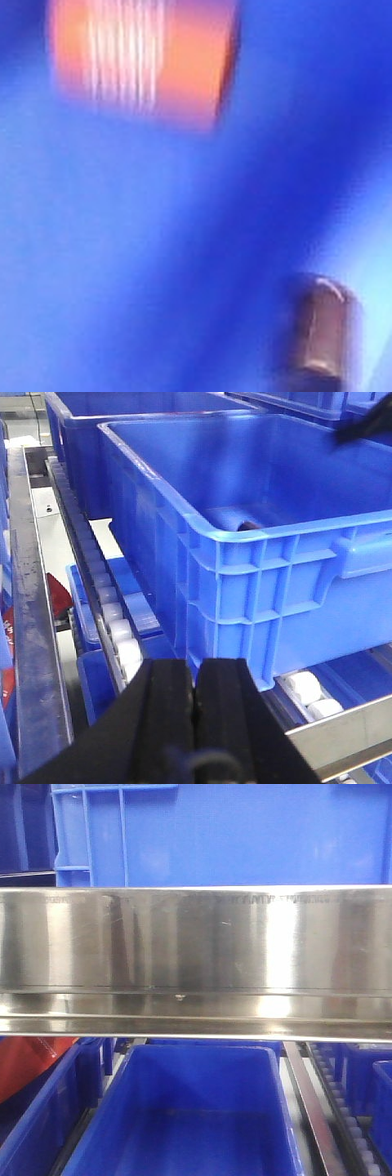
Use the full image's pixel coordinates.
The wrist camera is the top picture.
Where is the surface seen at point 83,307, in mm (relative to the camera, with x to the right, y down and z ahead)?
(-46, 45, 398)

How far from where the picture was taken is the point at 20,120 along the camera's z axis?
17.40 inches

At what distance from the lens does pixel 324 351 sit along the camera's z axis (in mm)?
375

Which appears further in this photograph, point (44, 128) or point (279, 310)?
point (44, 128)

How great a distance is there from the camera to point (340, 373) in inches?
14.58

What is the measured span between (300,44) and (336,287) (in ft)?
0.41

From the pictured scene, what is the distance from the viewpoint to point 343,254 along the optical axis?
42.6cm

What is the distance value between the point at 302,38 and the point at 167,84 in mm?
68

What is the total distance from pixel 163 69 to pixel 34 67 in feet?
0.20

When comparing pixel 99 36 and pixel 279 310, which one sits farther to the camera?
pixel 99 36

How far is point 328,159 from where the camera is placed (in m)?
0.46

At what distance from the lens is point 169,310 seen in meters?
0.40

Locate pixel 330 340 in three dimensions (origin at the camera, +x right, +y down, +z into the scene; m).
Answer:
(0.052, 0.056, 0.379)

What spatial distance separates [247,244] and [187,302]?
0.04 m

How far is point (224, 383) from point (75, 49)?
0.569 feet

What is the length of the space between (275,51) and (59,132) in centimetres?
11.2

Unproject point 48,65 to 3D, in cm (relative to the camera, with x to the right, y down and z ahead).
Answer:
(-7.0, -6.2, 46.1)

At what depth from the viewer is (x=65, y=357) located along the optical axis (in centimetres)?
38.1

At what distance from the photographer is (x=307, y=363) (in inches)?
14.69

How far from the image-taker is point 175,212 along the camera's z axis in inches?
17.49
